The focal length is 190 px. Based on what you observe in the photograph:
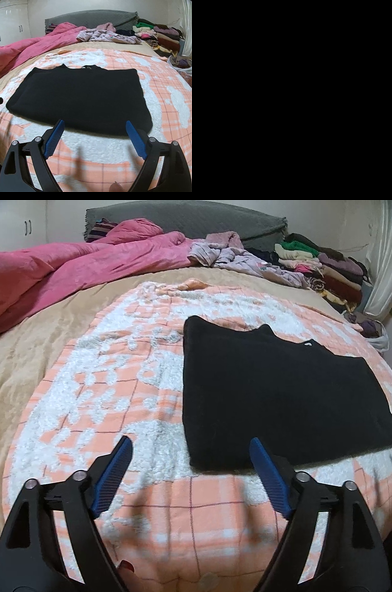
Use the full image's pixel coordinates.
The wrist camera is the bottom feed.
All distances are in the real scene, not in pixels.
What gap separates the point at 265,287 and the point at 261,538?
2.636 feet

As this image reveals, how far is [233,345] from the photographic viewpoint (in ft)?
0.861

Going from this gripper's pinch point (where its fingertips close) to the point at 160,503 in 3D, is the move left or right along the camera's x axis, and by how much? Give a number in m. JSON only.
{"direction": "left", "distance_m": 0.025}

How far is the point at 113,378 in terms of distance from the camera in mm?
226

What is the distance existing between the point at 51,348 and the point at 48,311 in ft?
0.921

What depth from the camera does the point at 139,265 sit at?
0.592 meters

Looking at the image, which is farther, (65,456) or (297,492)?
(65,456)

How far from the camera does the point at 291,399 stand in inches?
8.21

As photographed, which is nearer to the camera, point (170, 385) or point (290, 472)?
point (290, 472)

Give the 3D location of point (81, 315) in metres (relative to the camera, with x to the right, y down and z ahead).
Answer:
(-0.278, -0.195, 0.357)

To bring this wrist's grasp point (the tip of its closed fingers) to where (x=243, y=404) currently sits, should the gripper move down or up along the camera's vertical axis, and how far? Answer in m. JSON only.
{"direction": "up", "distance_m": 0.023}

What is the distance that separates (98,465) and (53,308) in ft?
1.941

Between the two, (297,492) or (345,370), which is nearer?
(297,492)

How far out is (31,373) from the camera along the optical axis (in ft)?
0.717

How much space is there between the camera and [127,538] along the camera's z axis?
0.113 metres

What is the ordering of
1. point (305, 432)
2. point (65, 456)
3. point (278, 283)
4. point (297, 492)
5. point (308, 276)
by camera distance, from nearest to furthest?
1. point (297, 492)
2. point (65, 456)
3. point (305, 432)
4. point (278, 283)
5. point (308, 276)

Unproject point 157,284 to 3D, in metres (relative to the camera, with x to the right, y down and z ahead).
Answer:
(-0.116, -0.337, 0.485)

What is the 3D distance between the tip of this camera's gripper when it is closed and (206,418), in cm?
4.8

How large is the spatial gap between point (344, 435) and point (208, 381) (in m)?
0.199

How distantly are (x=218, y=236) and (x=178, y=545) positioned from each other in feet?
6.107

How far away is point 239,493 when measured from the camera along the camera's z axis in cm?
15.1

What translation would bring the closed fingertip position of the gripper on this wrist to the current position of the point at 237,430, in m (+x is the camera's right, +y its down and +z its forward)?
(0.045, 0.002, 0.043)

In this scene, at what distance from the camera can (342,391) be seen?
0.807 ft

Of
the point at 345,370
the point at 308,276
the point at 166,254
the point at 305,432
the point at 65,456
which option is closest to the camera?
the point at 65,456

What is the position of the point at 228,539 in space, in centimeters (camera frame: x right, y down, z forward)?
(2.9, 12.4, 12.4)

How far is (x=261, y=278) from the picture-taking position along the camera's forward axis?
0.753 meters

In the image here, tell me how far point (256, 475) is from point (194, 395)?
105mm
